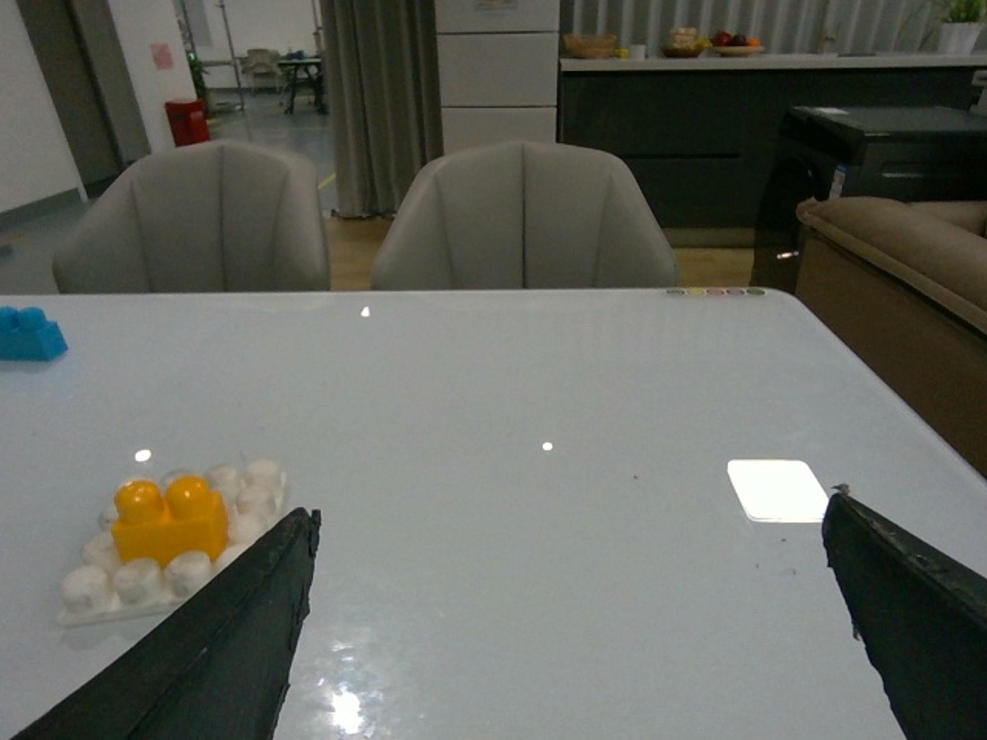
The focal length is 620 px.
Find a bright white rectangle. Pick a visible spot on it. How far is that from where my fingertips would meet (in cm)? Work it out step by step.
Where the fingertips would meet: pixel (542, 515), depth ~ 10.0 cm
Bright white rectangle: pixel (776, 489), depth ~ 50.7 cm
Forward = object depth - fingertip depth = 50.7 - 10.0 = 40.7 cm
Right of the fingertips ~ 22.6 cm
Down from the fingertips ~ 7.1 cm
Straight-line distance = sqrt(forward**2 + right**2 + down**2) = sqrt(40.7**2 + 22.6**2 + 7.1**2) = 47.1 cm
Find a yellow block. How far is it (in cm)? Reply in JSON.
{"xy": [156, 528], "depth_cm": 39.6}
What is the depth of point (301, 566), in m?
0.09
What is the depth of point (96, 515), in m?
0.48
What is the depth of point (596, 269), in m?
0.98
